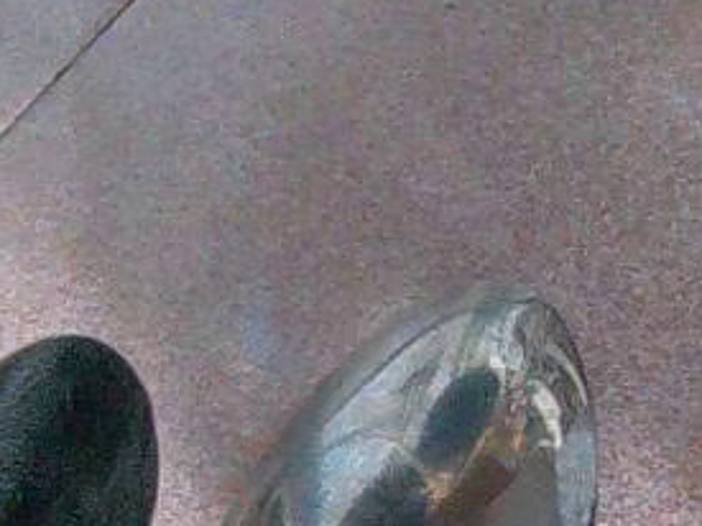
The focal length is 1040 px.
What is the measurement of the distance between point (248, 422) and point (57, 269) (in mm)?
48

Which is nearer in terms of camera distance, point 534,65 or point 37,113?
point 534,65

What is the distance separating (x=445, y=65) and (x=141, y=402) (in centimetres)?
8.2

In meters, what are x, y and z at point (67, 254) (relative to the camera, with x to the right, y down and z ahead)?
(-0.044, -0.001, 0.163)

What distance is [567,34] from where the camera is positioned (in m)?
0.153

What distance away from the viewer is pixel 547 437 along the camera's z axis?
110mm

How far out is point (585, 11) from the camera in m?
0.155

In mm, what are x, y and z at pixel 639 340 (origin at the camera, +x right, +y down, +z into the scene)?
(34, 9, 120)

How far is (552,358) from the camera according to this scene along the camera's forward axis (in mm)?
117

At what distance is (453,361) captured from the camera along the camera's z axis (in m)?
0.113

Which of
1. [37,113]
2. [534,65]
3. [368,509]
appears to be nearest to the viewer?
[368,509]

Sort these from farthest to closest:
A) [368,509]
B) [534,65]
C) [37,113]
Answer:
[37,113]
[534,65]
[368,509]

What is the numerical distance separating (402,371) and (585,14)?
0.224 feet

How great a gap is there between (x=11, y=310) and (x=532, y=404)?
0.087 meters

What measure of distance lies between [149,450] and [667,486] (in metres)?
0.055

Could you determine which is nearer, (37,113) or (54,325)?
(54,325)

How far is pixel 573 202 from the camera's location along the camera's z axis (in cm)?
13.5

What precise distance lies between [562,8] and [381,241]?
0.047 m

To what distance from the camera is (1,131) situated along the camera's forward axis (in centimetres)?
18.8

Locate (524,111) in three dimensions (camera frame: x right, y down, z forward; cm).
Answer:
(2.5, -2.1, 14.8)

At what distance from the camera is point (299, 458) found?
0.115 meters

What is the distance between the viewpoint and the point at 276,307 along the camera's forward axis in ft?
0.467
